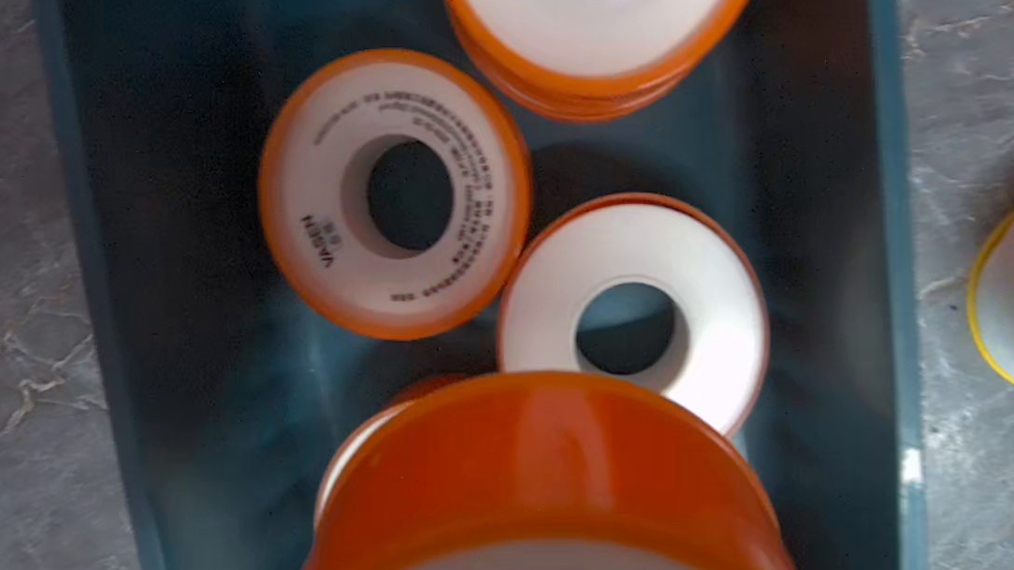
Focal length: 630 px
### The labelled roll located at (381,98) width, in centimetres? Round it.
about 7cm

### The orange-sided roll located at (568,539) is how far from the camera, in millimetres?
about 57mm

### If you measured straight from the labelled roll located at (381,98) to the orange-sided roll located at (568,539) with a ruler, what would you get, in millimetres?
about 128mm

